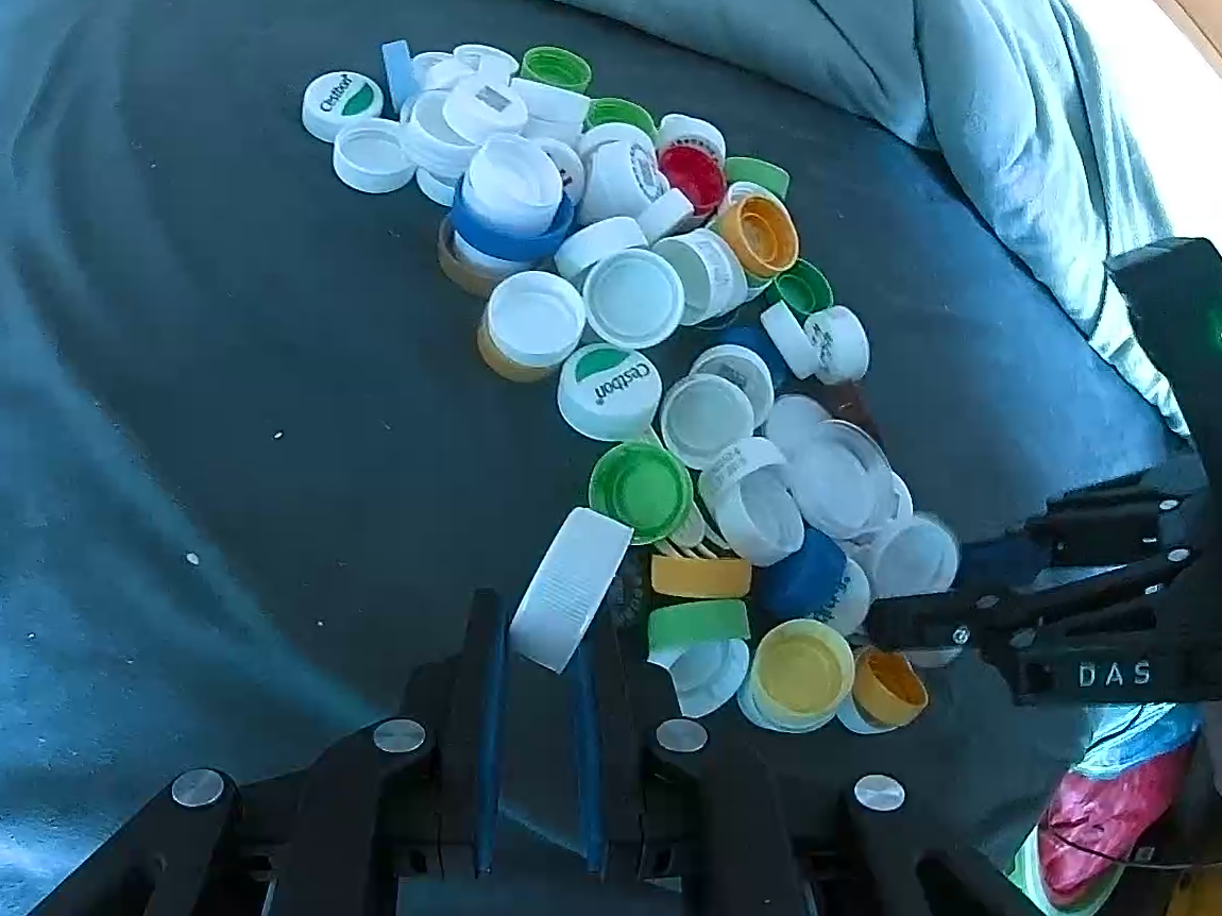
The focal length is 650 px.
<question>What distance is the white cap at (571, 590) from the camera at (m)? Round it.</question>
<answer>0.11 m.</answer>
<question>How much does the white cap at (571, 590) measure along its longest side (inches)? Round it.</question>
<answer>1 in.</answer>
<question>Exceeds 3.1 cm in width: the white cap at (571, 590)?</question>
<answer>Nope.</answer>
